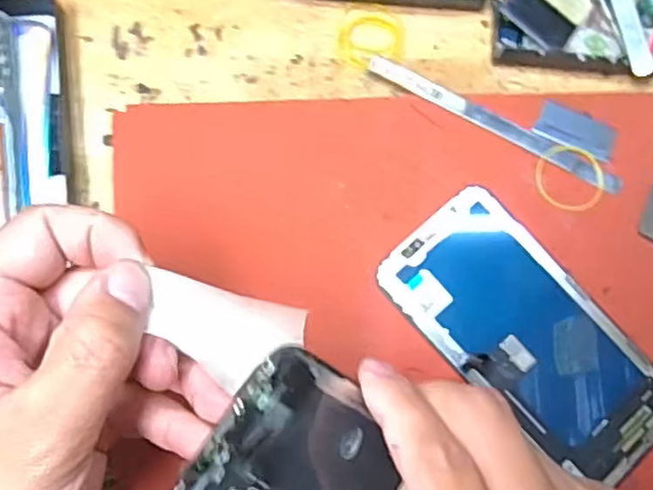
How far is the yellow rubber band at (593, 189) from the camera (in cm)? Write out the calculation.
Opposite edges: (535, 186), (604, 186)
Physical size parallel to the image plane ≈ 3.2 cm
Apparent size = 604 - 535 = 69 px
Focal length ≈ 680 px
Depth = focal length * physical size / apparent size = 680 * 3.2 / 69 = 31.5 cm
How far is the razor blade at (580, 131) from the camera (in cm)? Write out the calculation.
Opposite edges: (539, 113), (614, 146)
Physical size parallel to the image plane ≈ 3.9 cm
Apparent size = sqrt((614 - 539)^2 + (146 - 113)^2) = 82 px
Depth = focal length * physical size / apparent size = 680 * 3.9 / 82 = 32.3 cm
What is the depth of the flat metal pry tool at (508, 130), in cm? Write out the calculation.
Opposite edges: (371, 58), (621, 183)
Physical size parallel to the image plane ≈ 12.9 cm
Apparent size = sqrt((621 - 371)^2 + (183 - 58)^2) = 280 px
Depth = focal length * physical size / apparent size = 680 * 12.9 / 280 = 31.3 cm
